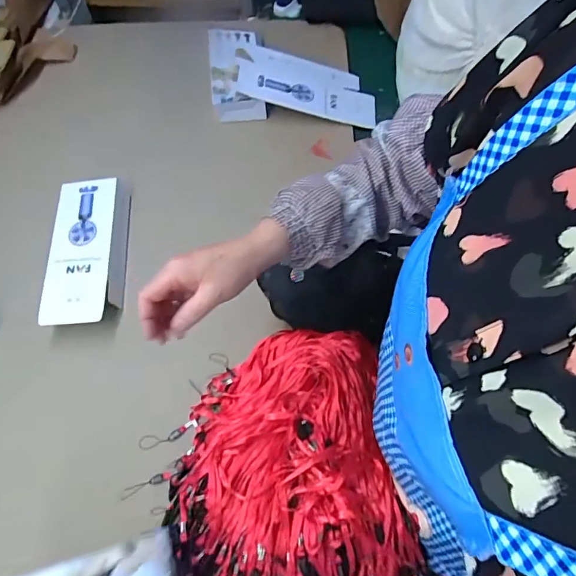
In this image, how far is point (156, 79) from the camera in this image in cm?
97.6

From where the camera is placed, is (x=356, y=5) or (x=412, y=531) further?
(x=356, y=5)

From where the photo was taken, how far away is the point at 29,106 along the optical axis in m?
0.896

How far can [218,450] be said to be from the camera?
22.40 inches

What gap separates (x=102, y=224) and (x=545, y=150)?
2.069ft

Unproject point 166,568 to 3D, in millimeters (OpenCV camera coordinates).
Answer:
(-123, 280, 444)

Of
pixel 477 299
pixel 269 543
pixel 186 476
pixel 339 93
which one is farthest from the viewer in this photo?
pixel 339 93

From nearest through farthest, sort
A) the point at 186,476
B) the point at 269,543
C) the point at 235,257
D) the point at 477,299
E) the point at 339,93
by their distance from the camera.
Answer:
1. the point at 477,299
2. the point at 235,257
3. the point at 269,543
4. the point at 186,476
5. the point at 339,93

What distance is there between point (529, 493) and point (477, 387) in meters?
0.060

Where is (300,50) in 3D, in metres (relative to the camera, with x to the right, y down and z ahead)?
(0.028, -0.528, 0.949)

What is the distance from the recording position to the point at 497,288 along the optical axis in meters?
0.261

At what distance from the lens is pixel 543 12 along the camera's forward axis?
282 millimetres

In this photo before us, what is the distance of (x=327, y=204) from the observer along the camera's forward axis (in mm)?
417

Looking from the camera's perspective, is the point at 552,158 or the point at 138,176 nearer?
the point at 552,158

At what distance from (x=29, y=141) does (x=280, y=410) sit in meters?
0.806

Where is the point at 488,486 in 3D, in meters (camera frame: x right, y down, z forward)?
(0.115, 0.114, 0.257)

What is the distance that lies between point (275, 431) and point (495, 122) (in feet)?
1.433

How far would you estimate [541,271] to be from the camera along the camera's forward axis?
233 mm

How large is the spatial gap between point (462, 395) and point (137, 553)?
368mm

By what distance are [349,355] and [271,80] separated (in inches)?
21.55

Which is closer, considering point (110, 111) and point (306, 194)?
point (306, 194)

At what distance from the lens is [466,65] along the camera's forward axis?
2.096 ft

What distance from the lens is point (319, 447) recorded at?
56.2 centimetres
